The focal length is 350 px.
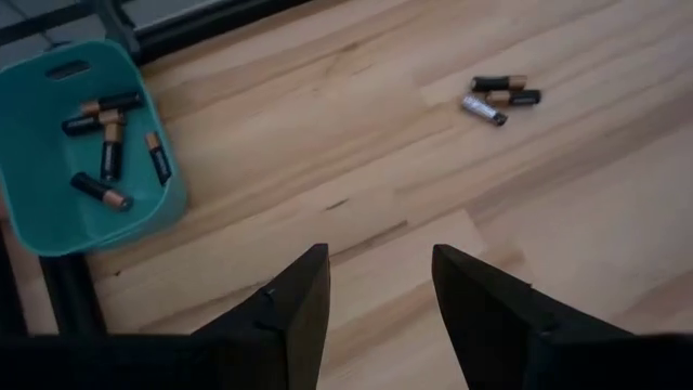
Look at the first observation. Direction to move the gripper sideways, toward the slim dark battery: left.
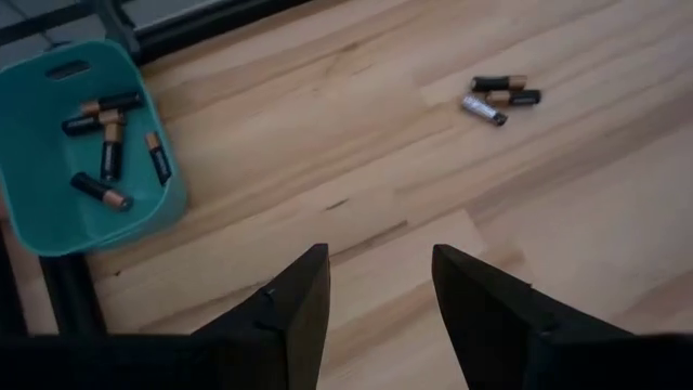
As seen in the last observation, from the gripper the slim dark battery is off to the left.
